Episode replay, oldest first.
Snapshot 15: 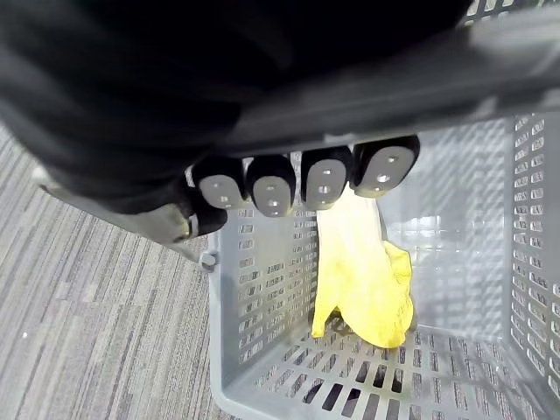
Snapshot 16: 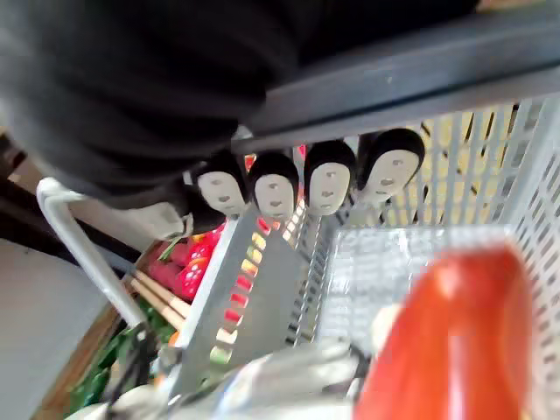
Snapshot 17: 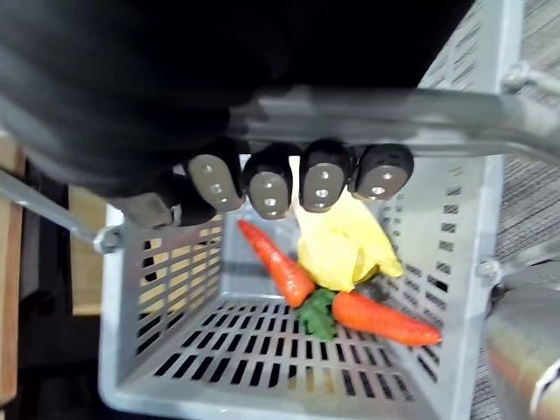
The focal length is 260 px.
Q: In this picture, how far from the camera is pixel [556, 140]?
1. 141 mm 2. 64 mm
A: 2
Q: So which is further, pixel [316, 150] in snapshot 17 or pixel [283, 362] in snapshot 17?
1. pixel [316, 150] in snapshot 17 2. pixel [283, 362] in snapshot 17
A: 2
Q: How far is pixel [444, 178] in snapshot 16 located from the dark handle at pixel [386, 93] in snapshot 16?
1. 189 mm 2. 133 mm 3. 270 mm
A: 3
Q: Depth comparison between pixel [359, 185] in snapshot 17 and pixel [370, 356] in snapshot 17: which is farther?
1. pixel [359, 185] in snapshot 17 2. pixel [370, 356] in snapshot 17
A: 2
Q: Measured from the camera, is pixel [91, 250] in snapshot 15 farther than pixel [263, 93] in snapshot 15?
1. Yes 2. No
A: 1
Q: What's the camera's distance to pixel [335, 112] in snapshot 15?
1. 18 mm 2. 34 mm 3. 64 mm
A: 3
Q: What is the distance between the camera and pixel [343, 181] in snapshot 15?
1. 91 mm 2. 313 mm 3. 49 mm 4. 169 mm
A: 1
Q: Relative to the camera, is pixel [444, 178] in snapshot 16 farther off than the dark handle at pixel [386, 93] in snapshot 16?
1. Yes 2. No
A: 1
